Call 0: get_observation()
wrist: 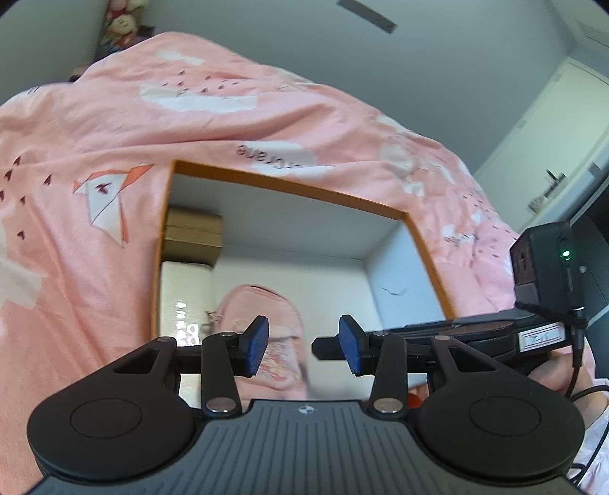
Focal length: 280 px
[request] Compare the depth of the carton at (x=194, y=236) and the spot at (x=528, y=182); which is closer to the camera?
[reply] The carton at (x=194, y=236)
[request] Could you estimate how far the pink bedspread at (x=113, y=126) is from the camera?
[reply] 29.7 cm
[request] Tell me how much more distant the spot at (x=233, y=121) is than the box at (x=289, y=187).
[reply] 12.4 cm
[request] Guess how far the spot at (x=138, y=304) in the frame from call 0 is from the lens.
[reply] 23.1 cm
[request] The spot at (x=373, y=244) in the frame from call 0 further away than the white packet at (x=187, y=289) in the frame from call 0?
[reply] Yep
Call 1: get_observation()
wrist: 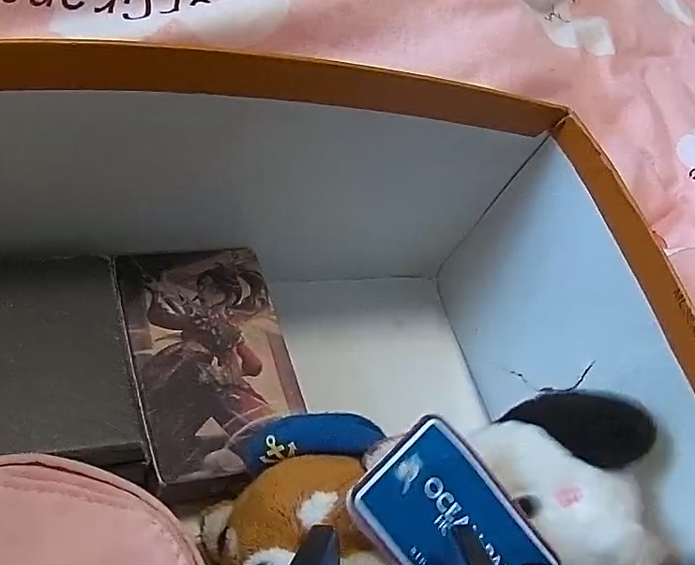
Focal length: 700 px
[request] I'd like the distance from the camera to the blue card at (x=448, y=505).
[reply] 17.6 cm
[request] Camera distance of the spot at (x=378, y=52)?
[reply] 37.9 cm
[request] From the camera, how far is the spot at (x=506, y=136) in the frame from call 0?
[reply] 202.3 cm
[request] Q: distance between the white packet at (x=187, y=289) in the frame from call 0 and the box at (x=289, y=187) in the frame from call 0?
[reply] 14.5 cm
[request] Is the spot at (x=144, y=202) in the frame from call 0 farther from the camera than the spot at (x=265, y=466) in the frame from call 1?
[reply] Yep
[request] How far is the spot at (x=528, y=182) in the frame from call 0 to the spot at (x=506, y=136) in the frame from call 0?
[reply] 58.7 cm
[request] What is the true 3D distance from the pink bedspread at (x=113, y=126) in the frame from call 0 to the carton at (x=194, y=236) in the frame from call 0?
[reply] 22.8 cm
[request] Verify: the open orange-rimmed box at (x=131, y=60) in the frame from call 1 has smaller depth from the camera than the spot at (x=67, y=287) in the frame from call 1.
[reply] Yep
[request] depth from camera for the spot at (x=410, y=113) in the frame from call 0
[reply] 193.9 cm
